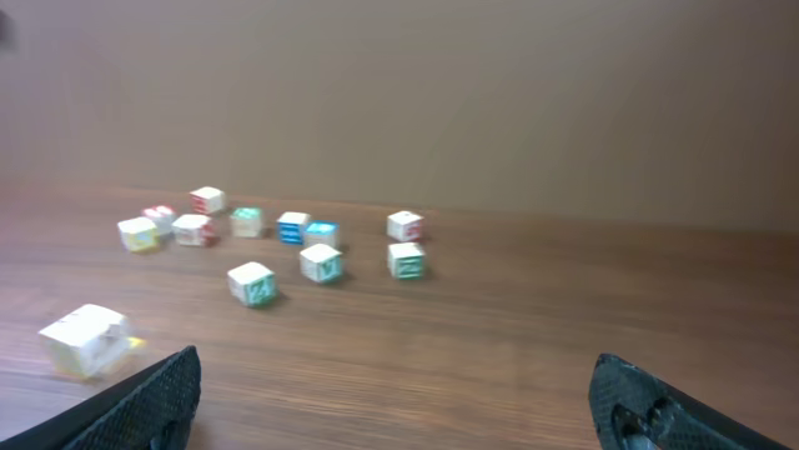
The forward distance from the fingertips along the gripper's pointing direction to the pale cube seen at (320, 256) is 316mm.
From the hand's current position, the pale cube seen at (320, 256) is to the left.
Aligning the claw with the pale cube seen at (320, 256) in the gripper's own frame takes 84mm left and 145mm down.
